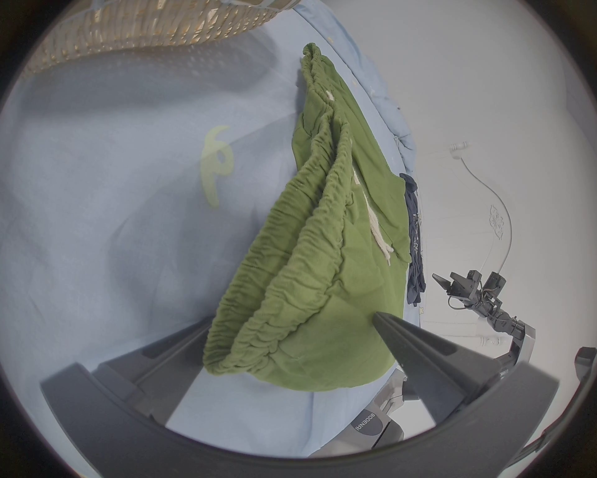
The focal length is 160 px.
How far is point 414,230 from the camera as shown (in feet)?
2.02

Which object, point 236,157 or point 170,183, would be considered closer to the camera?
point 170,183

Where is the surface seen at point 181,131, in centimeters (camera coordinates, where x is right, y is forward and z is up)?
(-6.5, 6.6, 6.0)

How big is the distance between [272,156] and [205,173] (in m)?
0.05

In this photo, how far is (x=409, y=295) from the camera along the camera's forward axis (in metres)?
0.46

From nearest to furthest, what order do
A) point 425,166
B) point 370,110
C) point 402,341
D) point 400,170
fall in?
point 402,341 < point 370,110 < point 400,170 < point 425,166

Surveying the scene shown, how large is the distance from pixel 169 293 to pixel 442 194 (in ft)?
4.61

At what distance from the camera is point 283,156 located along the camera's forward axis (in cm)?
12.0

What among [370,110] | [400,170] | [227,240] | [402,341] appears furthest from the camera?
[400,170]

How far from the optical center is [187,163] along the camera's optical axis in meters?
0.07

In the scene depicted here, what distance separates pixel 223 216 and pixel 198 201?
0.02m

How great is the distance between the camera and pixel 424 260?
85.8 cm

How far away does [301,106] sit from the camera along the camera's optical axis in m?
0.14

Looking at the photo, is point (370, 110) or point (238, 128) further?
point (370, 110)

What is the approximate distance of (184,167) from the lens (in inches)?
2.73

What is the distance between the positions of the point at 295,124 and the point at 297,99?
0.04 metres

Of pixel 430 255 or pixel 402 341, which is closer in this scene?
pixel 402 341

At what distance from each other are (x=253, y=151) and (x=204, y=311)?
0.341 feet

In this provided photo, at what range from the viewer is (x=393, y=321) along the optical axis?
0.241 feet

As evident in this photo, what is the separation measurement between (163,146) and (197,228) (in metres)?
0.05

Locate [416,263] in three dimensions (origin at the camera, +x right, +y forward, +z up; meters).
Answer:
(0.483, 0.569, -0.100)

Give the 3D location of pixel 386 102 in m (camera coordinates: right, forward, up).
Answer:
(0.360, 0.488, 0.561)

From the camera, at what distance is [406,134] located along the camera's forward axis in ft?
2.17
